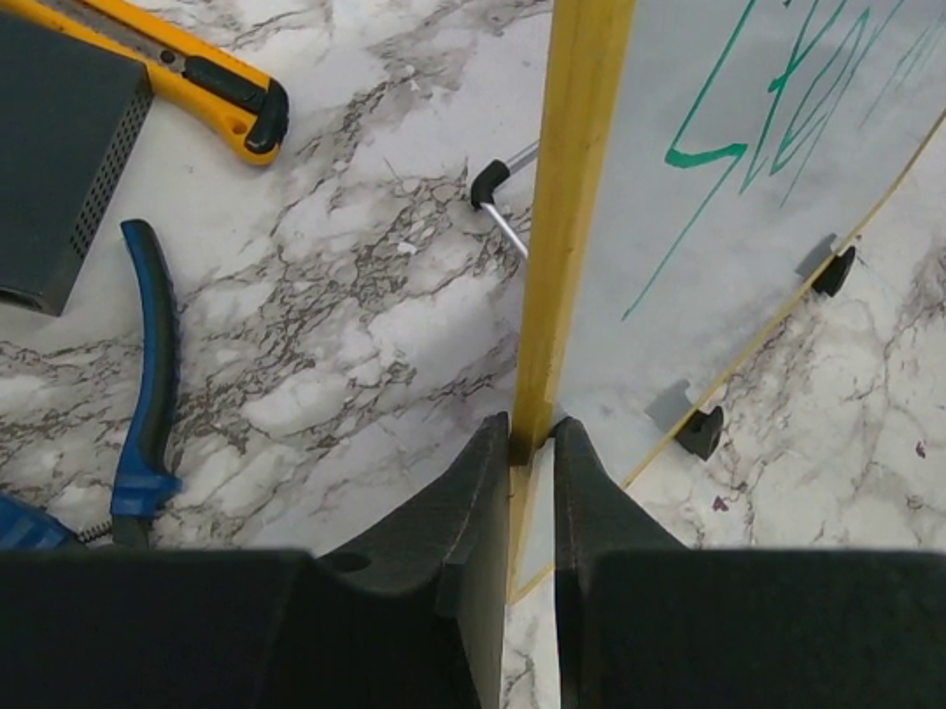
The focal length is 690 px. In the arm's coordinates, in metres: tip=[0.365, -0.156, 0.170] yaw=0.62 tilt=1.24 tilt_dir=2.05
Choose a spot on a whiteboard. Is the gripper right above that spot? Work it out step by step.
Whiteboard: at (803, 49)
Where the gripper would land: (535, 435)
Gap right in the picture ≈ 0.024 m
Gap up in the picture ≈ 0.056 m
Picture right, in the arm's axes = (cos(yaw), sin(yaw)) = (cos(0.62), sin(0.62)) = (0.814, 0.581)
Picture up, in the arm's axes = (-sin(yaw), cos(yaw)) = (-0.581, 0.814)
Move = gap right × picture right + gap up × picture up = 0.024 × (0.814, 0.581) + 0.056 × (-0.581, 0.814) = (-0.013, 0.060) m
Goal = tip + move = (0.365, -0.156) + (-0.013, 0.060) = (0.352, -0.096) m
Length of the move = √((-0.013)² + 0.060²) = 0.061 m
Lined up (within 0.02 m)? 0.061 ≥ 0.02, so no
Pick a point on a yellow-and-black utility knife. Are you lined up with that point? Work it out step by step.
Yellow-and-black utility knife: at (235, 98)
Where the gripper would land: (535, 435)
Gap right in the picture ≈ -0.087 m
Gap up in the picture ≈ 0.158 m
Picture right, in the arm's axes = (cos(yaw), sin(yaw)) = (cos(0.62), sin(0.62)) = (0.814, 0.581)
Picture up, in the arm's axes = (-sin(yaw), cos(yaw)) = (-0.581, 0.814)
Move = gap right × picture right + gap up × picture up = -0.087 × (0.814, 0.581) + 0.158 × (-0.581, 0.814) = (-0.163, 0.078) m
Goal = tip + move = (0.365, -0.156) + (-0.163, 0.078) = (0.202, -0.078) m
Length of the move = √((-0.163)² + 0.078²) = 0.181 m
Lined up (within 0.02 m)? 0.181 ≥ 0.02, so no
